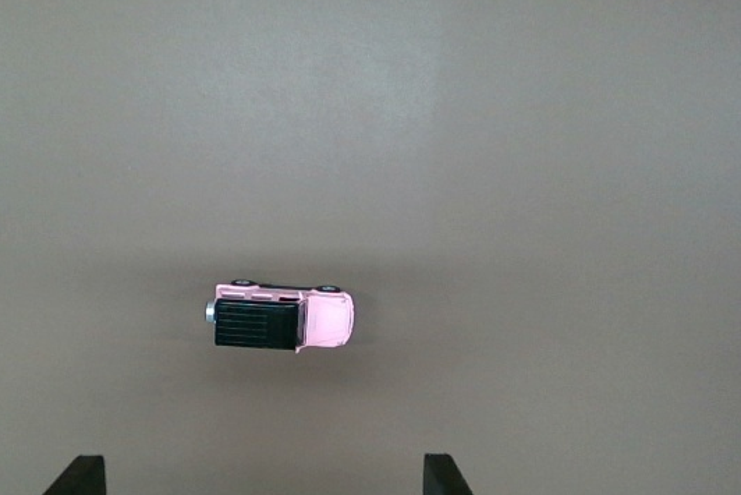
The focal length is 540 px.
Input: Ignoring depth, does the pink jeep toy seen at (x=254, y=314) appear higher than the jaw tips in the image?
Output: yes
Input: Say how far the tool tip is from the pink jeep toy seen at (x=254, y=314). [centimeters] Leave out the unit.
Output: 29.2
